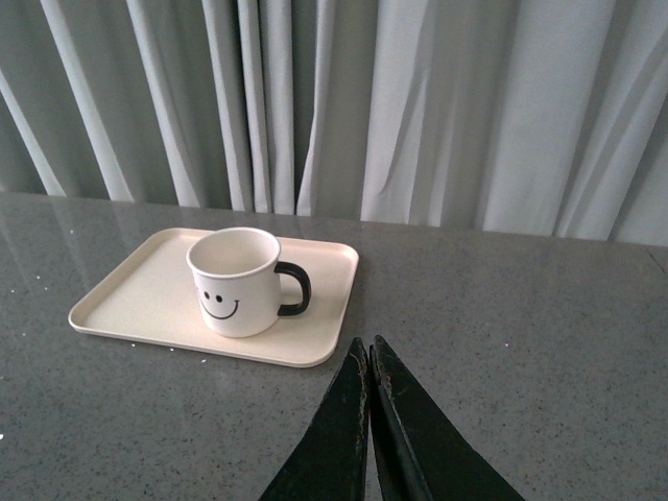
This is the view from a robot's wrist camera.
The camera is separated from point (43, 447) by 0.34 metres.
The depth offset of point (205, 133) relative to point (338, 294) is 0.17 metres.
The nearer to the camera, of point (538, 44) and point (160, 464), is point (160, 464).
